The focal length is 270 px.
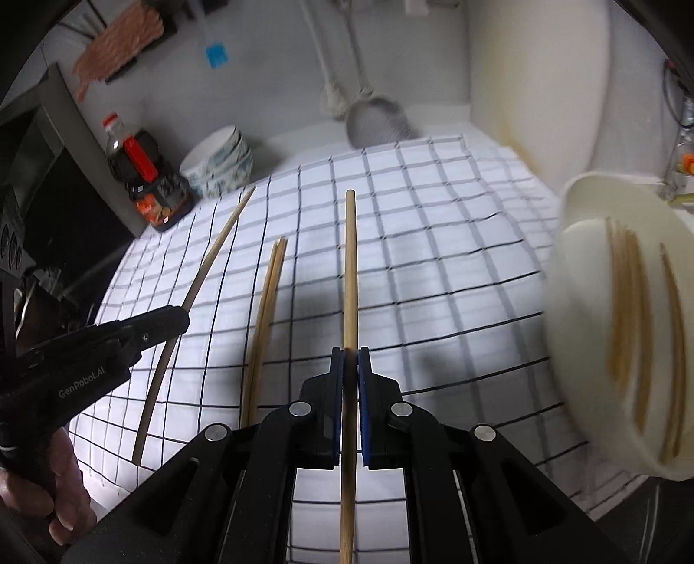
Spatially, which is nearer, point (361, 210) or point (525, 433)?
point (525, 433)

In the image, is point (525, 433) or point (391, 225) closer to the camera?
point (525, 433)

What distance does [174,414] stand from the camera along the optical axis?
0.682 feet

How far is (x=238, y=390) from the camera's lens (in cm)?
21.2

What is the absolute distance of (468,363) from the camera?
18.3 centimetres

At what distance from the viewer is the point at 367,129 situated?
33.1 centimetres

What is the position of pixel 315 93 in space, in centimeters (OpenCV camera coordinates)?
(-5.5, -34.0, 35.3)

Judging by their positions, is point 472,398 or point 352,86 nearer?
point 472,398

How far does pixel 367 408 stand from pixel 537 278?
0.691 ft

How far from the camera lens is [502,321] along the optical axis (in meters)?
0.19

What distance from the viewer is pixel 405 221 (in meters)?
0.28

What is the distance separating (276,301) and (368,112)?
29.4cm

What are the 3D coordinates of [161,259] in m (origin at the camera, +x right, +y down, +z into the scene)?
(-0.307, -0.060, 0.356)

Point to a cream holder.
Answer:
(585,330)

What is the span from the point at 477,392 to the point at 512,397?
2.8cm

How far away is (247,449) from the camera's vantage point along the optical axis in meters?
0.07

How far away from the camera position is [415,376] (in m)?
0.19

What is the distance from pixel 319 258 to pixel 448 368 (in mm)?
166
